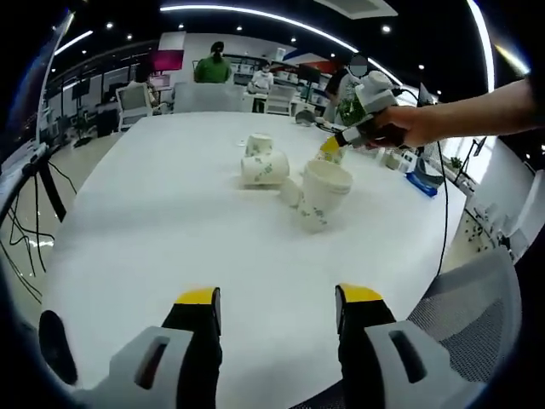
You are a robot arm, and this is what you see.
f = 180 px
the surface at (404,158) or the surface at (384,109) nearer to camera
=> the surface at (384,109)
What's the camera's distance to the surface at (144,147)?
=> 17 inches
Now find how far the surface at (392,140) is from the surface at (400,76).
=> 225 inches
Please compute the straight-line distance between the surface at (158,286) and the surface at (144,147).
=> 19 inches
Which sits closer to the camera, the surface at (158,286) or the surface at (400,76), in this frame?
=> the surface at (158,286)
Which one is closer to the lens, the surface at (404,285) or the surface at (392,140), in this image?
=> the surface at (404,285)
